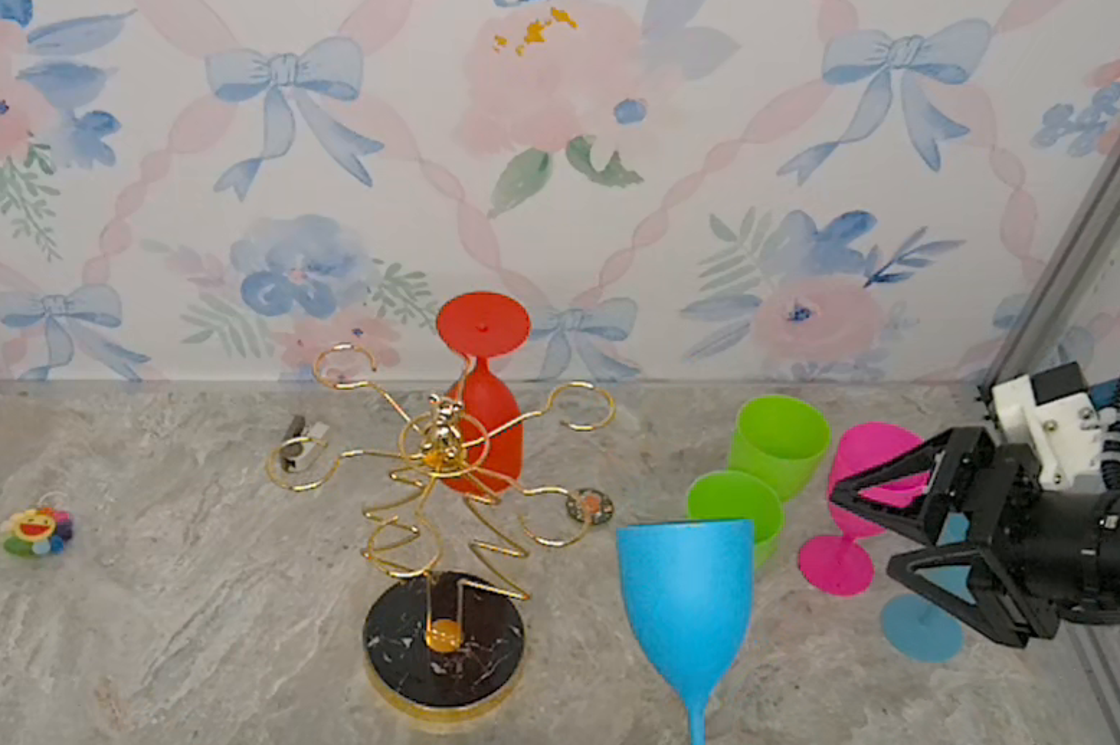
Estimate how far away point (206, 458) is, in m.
1.178
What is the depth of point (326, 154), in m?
1.046
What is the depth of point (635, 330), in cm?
121.7
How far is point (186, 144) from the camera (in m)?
1.030
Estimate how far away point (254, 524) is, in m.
1.115
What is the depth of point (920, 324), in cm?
121.0
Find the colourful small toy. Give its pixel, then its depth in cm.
(41, 531), 108.5 cm
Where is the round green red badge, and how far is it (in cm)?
(593, 509), 112.2 cm
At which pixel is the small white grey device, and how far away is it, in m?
(301, 433), 1.167 m
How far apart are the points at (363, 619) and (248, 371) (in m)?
0.374
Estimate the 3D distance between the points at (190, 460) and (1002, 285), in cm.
89.8
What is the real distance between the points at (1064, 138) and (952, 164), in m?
0.102
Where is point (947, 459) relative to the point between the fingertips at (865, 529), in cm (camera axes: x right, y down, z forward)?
0.8, -3.9, -8.5
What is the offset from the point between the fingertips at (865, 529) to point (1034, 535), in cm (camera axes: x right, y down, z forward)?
4.4, 0.0, -10.2
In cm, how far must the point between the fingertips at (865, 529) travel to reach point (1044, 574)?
11.6
